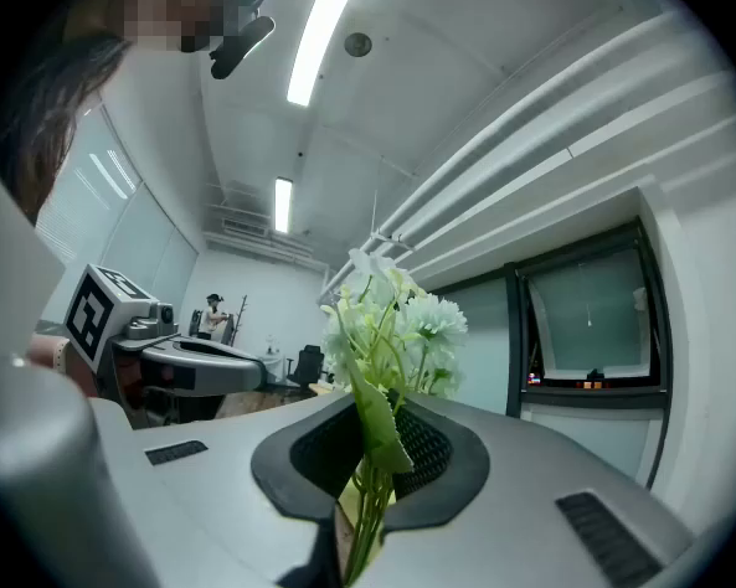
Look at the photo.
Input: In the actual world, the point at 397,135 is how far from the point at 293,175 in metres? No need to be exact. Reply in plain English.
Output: I'd say 1.6 meters.
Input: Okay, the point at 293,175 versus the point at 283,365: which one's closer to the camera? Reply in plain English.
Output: The point at 293,175.
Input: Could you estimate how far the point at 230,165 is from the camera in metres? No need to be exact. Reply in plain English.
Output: About 2.2 meters.
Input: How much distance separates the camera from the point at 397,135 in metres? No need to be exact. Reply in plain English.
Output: 1.6 meters from the camera.
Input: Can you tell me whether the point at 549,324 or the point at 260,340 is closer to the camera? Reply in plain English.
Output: Going with the point at 549,324.
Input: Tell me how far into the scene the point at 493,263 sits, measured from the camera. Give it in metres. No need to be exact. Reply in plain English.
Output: Looks like 1.2 meters.
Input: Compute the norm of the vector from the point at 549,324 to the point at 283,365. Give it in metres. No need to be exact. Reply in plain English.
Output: approx 3.6 meters
